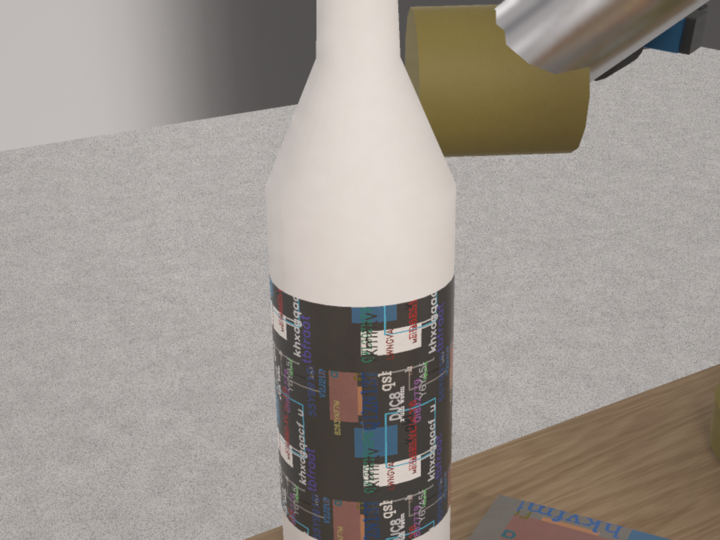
**Which sits in front relative to the camera, the spot at (235, 310) or the spot at (214, 125)?
1. the spot at (235, 310)
2. the spot at (214, 125)**
1

**For this image, determine the depth of the spot at (392, 38).
1. 221 mm
2. 398 mm**
2

**Estimate the camera's range to the spot at (670, 35).
1. 437 mm
2. 739 mm**
2

**Quick one: depth of the spot at (25, 176)?
1. 4087 mm
2. 7438 mm**
1

**Verify: the spot at (622, 64) has smaller depth from the camera than the spot at (622, 493).
1. No
2. Yes**
1

**Please compute the straight-line distance between the spot at (214, 125) and the spot at (235, 310).
1. 1381 mm
2. 2006 mm
3. 950 mm
4. 654 mm**
2

